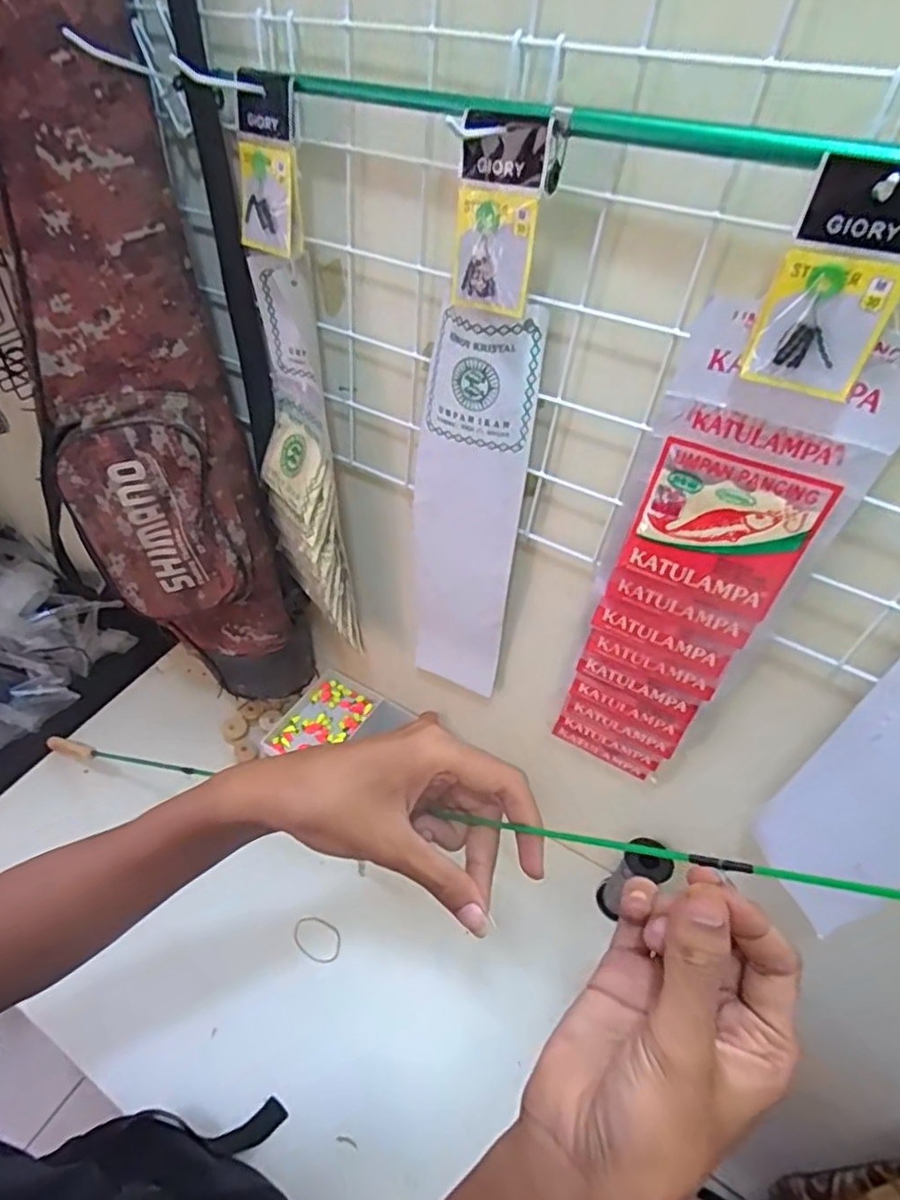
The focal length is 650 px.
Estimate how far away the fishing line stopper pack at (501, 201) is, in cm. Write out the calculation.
Edge pixels: (508, 114), (490, 311)
Actual span ≈ 11.3 cm
Apparent span = √((508 - 490)² + (311 - 114)²) = 198 px
Depth = focal length · actual span / apparent span = 650 · 11.3 / 198 = 37.1 cm
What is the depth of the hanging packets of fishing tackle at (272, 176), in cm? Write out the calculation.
Edge pixels: (263, 72), (273, 255)
Actual span ≈ 12.6 cm
Apparent span = √((273 - 263)² + (255 - 72)²) = 183 px
Depth = focal length · actual span / apparent span = 650 · 12.6 / 183 = 44.8 cm
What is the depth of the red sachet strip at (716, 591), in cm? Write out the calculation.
Edge pixels: (768, 423), (621, 771)
Actual span ≈ 29.1 cm
Apparent span = √((768 - 621)² + (771 - 423)²) = 378 px
Depth = focal length · actual span / apparent span = 650 · 29.1 / 378 = 50.0 cm
